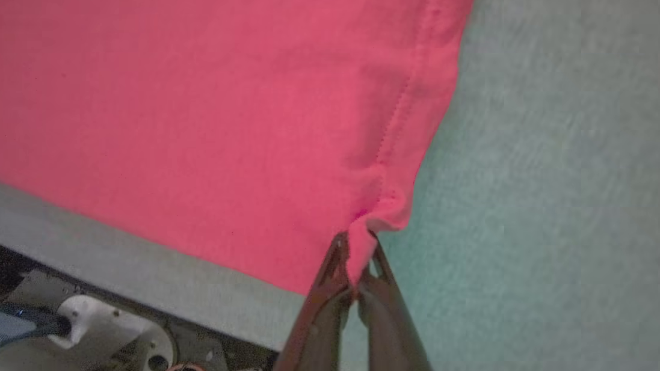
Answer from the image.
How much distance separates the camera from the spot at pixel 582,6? 11.6cm
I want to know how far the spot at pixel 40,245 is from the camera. 17.0cm
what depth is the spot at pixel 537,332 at 12.9cm
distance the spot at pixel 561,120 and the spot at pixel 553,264 6.6cm
